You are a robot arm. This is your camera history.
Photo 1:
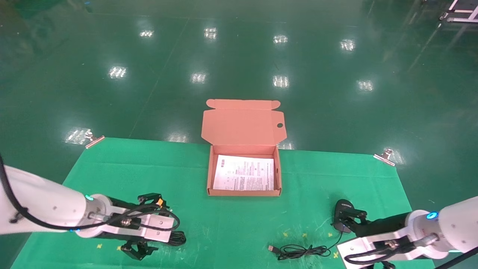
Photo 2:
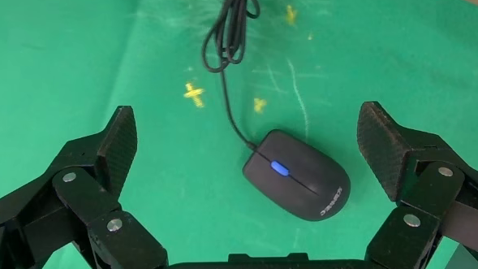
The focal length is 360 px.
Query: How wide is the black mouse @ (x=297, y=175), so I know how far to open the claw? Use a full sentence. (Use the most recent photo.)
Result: Measured across, the black mouse @ (x=297, y=175) comes to 0.058 meters.
